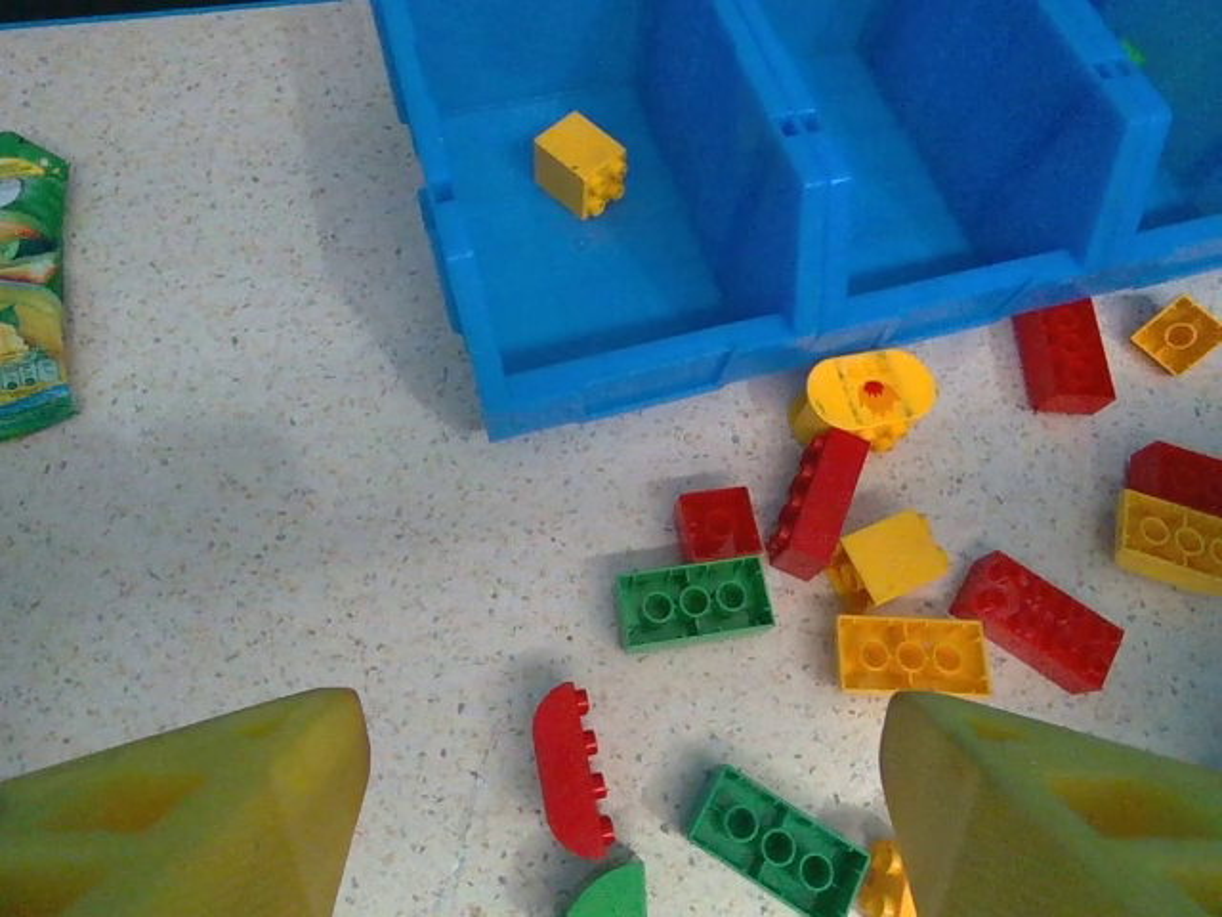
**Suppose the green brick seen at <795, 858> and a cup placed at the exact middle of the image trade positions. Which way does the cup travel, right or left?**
Right.

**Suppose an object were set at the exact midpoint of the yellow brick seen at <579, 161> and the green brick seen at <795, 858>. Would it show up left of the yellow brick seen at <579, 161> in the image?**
No.

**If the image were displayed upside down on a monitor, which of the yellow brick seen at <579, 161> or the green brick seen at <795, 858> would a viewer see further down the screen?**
The yellow brick.

